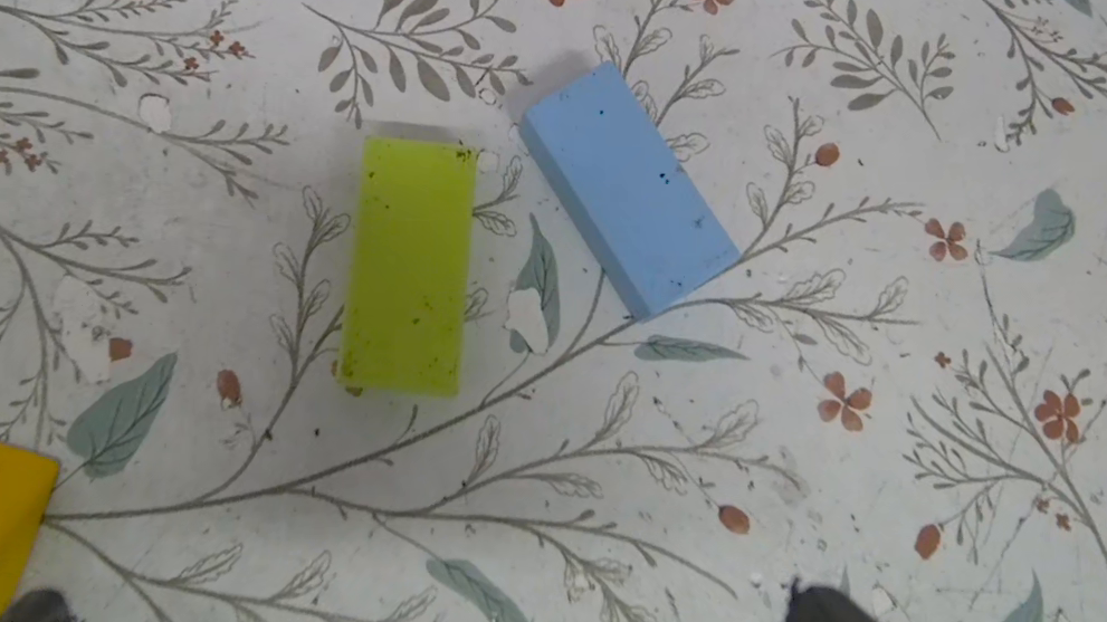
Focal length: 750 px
If a scanner moves across this frame left to right, which of the green block at (x=402, y=338) or the blue block at (x=640, y=213) gets scanned earlier?
The green block
Suppose the image is mirrored top-to-bottom; is the green block at (x=402, y=338) then positioned higher in it than the blue block at (x=640, y=213)?
Yes
Counting pixel rows from the top of the image, which of the green block at (x=402, y=338) or the blue block at (x=640, y=213) has the lower row index?
The blue block
With x increasing rightward in the image, would sorting the list [the green block at (x=402, y=338), the blue block at (x=640, y=213)] by ascending x leave it unchanged?
Yes
